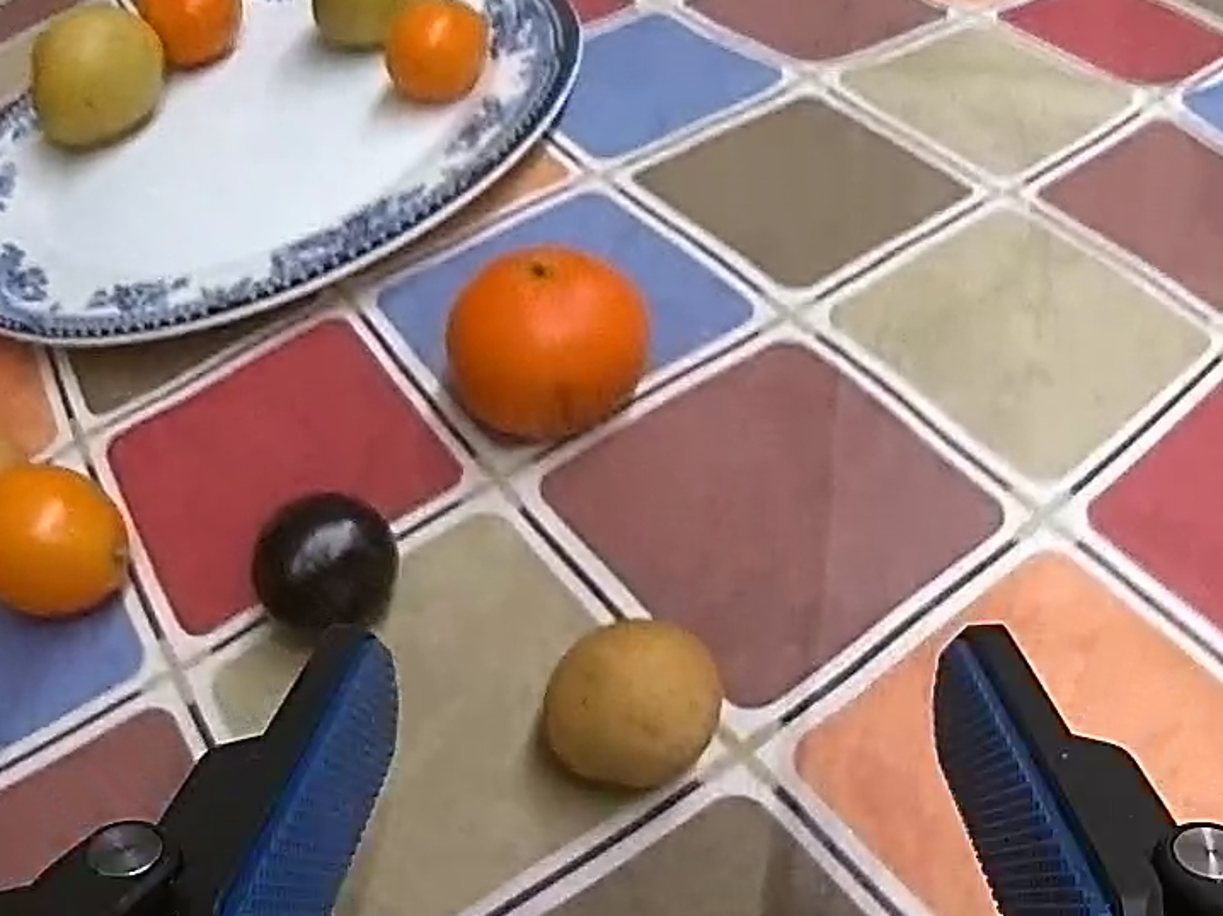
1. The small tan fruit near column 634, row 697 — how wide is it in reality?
My estimate is 27 mm.
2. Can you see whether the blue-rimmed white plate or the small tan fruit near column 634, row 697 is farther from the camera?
The blue-rimmed white plate is farther.
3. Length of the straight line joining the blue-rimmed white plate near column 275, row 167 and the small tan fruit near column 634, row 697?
Looks like 211 mm.
